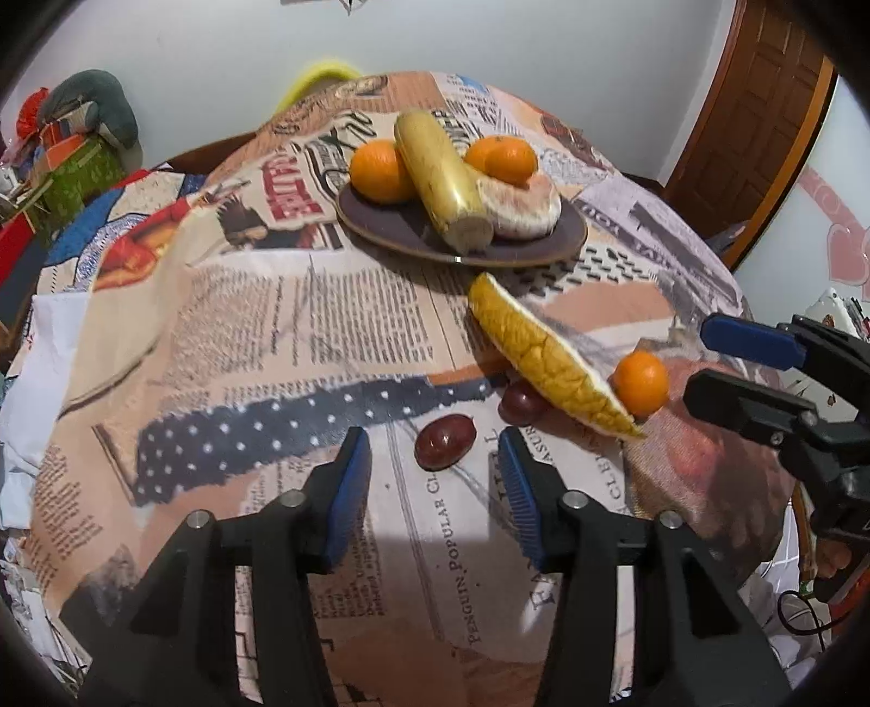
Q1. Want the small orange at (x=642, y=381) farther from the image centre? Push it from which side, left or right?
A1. left

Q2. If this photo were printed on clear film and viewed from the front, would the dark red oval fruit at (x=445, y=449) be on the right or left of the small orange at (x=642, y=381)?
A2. left

